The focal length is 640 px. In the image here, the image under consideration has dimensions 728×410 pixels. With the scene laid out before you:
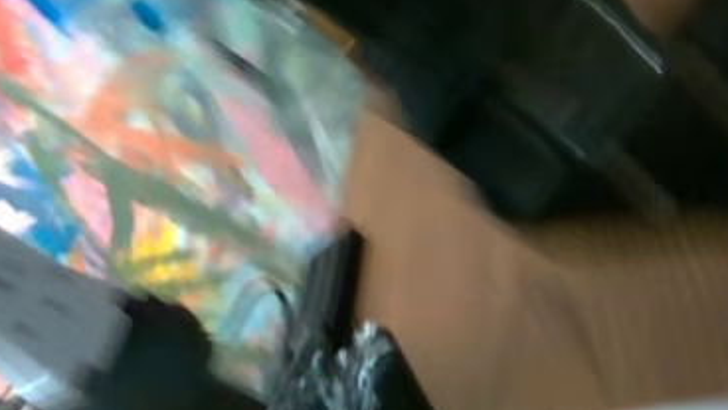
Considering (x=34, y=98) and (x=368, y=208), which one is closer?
(x=368, y=208)

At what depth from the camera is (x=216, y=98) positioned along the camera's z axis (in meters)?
0.962

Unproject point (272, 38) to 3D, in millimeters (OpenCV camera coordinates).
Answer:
(-129, -232, 877)

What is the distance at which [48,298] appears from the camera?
0.334 metres

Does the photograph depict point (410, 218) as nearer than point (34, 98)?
Yes

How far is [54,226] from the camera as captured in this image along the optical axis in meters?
1.240

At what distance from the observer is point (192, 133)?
1.018 m

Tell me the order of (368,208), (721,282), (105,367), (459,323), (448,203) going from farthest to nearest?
(368,208) → (448,203) → (459,323) → (105,367) → (721,282)

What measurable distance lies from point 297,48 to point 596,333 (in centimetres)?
67.1

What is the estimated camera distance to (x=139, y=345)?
0.362 m

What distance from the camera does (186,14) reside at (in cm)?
86.9

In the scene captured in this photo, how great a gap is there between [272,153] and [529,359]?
746 mm

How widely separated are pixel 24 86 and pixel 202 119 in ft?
0.976

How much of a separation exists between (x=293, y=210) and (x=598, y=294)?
0.822 metres

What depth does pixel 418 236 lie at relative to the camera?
486 millimetres

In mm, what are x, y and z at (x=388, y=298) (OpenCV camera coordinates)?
(17, 66, 472)

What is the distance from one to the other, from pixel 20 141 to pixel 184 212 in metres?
0.310

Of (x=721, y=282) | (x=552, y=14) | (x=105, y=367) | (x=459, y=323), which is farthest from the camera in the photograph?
(x=459, y=323)

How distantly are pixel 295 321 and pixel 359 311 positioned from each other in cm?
5.6

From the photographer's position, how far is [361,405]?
0.075m

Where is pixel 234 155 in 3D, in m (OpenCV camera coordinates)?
(-0.213, -0.081, 1.039)

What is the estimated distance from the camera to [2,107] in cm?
103.4

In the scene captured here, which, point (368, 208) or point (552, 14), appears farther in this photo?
point (368, 208)
